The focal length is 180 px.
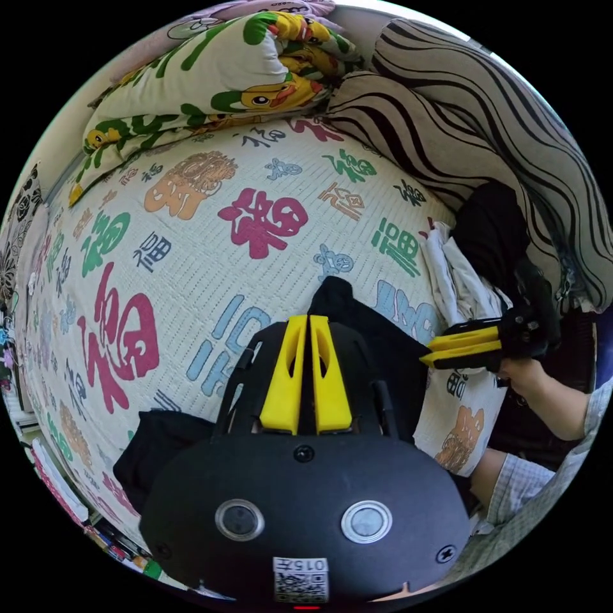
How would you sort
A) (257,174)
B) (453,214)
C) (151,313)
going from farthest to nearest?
(453,214) > (257,174) > (151,313)

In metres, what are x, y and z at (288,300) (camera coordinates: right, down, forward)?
(-0.033, -0.020, 0.293)

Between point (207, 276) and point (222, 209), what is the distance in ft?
0.488

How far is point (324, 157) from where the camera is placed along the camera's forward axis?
1.234ft

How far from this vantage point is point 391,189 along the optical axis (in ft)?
1.297

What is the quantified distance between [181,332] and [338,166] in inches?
20.61

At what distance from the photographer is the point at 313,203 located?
33.9 cm

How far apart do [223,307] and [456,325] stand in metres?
0.439

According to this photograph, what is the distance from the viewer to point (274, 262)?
0.301m

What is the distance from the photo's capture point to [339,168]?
376 mm

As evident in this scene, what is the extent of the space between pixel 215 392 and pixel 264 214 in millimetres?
332

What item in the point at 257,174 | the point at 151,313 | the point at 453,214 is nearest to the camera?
the point at 151,313

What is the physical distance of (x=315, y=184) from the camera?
35.1 centimetres

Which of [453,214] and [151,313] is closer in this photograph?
[151,313]

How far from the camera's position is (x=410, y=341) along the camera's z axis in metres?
0.318

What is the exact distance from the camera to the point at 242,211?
308 mm

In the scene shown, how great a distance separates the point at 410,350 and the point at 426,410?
148mm

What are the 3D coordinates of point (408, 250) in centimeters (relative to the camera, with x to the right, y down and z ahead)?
(23.1, -14.3, 36.3)

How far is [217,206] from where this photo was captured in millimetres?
302

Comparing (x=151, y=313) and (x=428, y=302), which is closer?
(x=151, y=313)

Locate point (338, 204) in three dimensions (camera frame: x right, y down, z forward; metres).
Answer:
(0.065, -0.237, 0.350)

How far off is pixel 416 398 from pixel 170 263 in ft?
1.806

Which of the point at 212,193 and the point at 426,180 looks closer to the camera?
the point at 212,193
